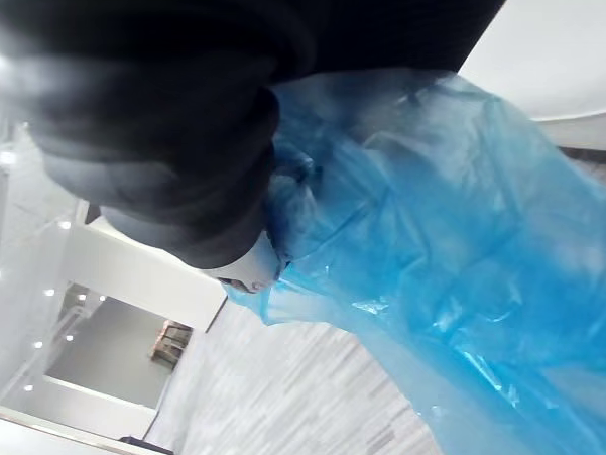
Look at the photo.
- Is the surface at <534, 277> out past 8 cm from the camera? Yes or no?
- yes
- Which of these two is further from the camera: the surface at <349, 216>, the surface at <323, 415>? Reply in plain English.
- The surface at <323, 415> is the more distant one.
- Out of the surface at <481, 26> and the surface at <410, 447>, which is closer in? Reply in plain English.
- I'd say the surface at <481, 26>.
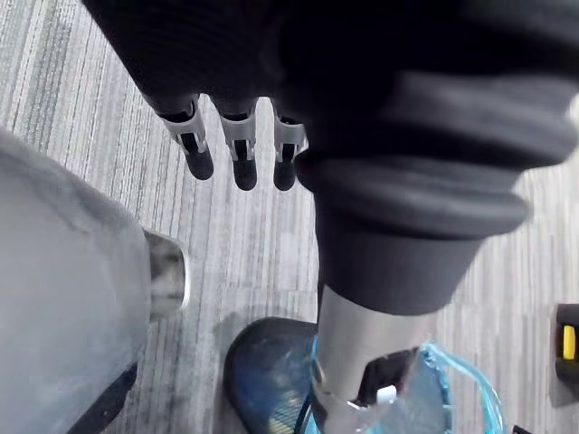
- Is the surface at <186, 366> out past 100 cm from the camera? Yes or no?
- no
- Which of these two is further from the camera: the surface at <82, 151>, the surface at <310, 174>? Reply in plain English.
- The surface at <82, 151> is the more distant one.
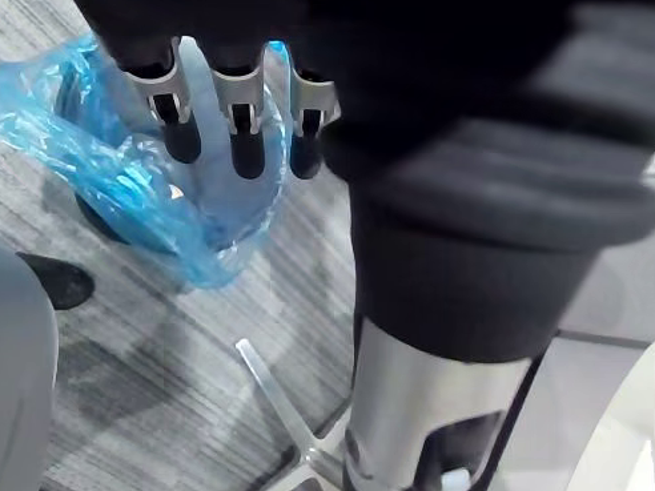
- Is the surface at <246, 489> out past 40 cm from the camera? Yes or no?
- yes
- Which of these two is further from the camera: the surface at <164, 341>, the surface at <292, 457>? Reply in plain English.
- The surface at <292, 457> is the more distant one.
